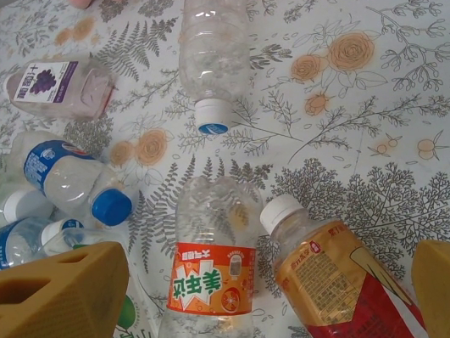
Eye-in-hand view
[request] When painting this scene from back to front, would the blue cap at pixel <213, 128> be painted before the red-labelled bottle at pixel <352, 281>?
[reply] yes
[request] From the camera's view, which of the two is not the rightmost: the blue cap at pixel <213, 128> or the red-labelled bottle at pixel <352, 281>?
[reply] the blue cap
[request] If pixel size alone were used to judge real size, would that method overestimate or underestimate the red-labelled bottle at pixel <352, 281> relative to the blue cap at pixel <213, 128>?
[reply] overestimate
[request] From the camera's view, which way should the blue cap at pixel <213, 128> be slid if it is meant to get closer to the red-labelled bottle at pixel <352, 281> sideways: right or left?
[reply] right
